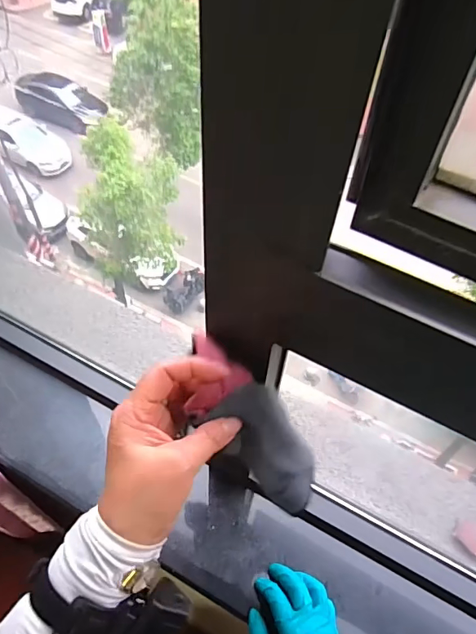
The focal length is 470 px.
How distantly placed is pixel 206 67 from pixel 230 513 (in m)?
0.472

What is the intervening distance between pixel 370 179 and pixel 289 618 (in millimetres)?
413

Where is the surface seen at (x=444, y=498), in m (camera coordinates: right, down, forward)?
(0.287, 0.255, 0.612)

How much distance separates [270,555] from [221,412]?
0.993 ft

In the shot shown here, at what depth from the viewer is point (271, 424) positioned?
34.3cm

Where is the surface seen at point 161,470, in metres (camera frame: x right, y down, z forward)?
(-0.048, 0.096, 0.274)

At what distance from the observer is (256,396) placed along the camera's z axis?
335 millimetres

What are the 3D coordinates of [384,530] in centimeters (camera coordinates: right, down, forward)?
(18.0, 26.3, 52.9)

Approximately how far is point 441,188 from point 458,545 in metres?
0.483

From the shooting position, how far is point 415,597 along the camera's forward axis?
497 millimetres

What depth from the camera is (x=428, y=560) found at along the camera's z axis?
0.519 meters

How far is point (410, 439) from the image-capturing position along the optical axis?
66.9 centimetres

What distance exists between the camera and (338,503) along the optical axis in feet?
1.812

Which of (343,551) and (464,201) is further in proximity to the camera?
(343,551)

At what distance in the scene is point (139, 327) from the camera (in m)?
0.773

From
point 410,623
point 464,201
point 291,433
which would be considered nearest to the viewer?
point 464,201

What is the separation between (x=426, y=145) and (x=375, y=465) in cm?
49.0

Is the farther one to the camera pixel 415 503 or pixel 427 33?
pixel 415 503

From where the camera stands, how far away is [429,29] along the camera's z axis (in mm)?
239

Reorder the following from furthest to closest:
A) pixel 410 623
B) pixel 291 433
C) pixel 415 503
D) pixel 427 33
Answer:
pixel 415 503, pixel 410 623, pixel 291 433, pixel 427 33

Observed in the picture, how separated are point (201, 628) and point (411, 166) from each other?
4.302ft

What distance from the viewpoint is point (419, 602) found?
494mm

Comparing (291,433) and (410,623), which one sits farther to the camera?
(410,623)
